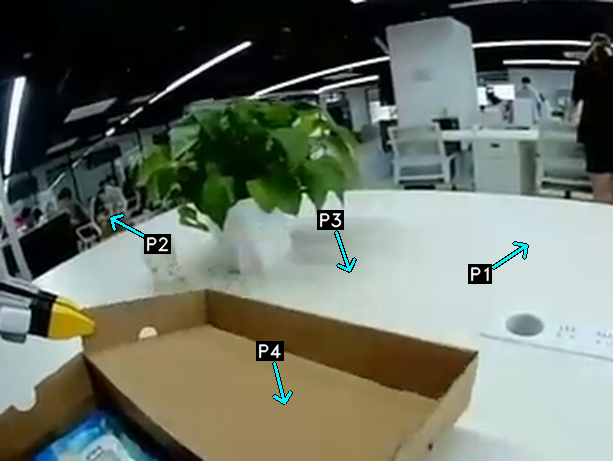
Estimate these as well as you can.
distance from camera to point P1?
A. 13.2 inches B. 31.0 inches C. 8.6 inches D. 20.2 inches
D.
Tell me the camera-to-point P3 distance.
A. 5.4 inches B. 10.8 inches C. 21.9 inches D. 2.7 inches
C.
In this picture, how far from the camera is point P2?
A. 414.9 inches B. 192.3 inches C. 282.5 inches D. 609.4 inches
B.
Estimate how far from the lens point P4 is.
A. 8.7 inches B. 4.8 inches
A.
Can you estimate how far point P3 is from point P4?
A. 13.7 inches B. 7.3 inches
A.
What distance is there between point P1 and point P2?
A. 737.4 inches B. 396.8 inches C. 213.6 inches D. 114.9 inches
C.
